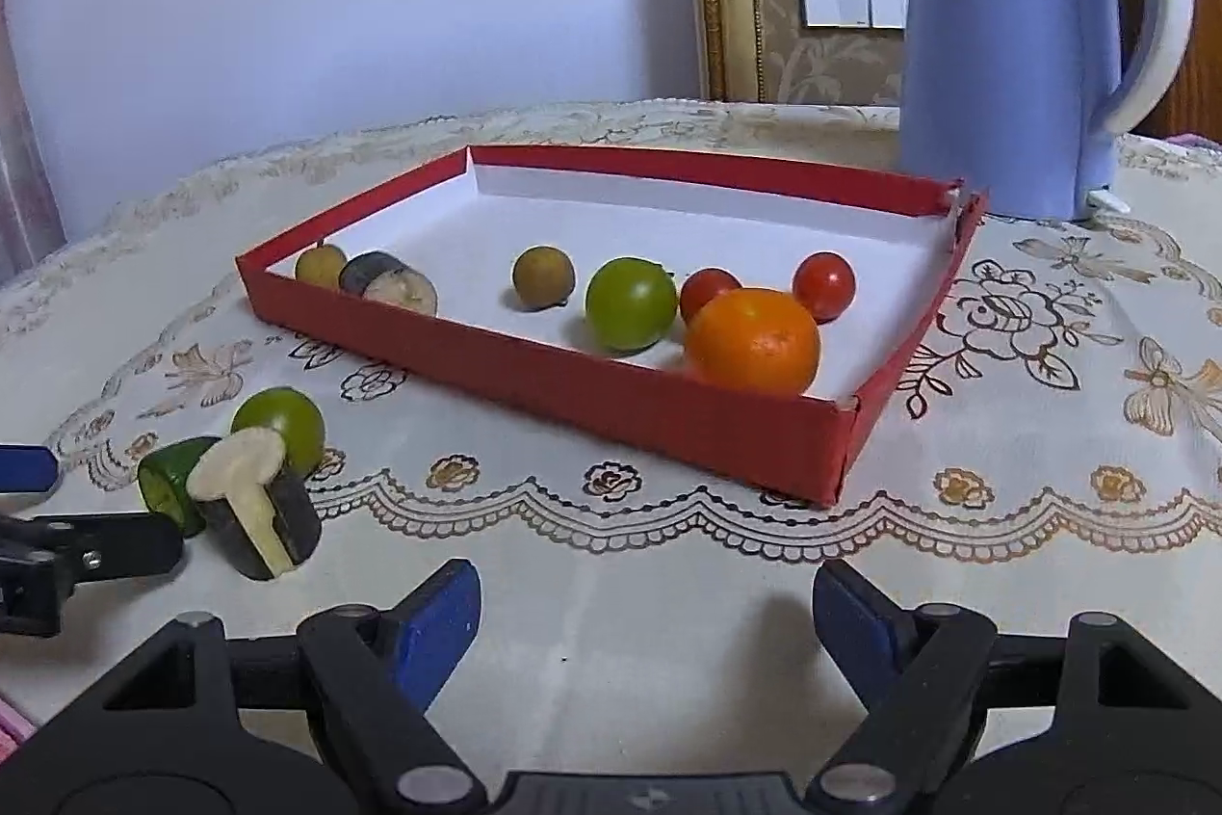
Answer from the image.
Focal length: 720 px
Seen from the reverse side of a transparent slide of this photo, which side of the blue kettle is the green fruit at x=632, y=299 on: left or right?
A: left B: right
B: right

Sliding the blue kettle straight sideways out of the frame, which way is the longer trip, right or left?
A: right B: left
B: left

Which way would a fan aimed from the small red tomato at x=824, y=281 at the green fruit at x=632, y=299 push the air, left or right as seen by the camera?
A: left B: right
A: left

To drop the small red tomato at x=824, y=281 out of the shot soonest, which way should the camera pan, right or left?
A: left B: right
A: left

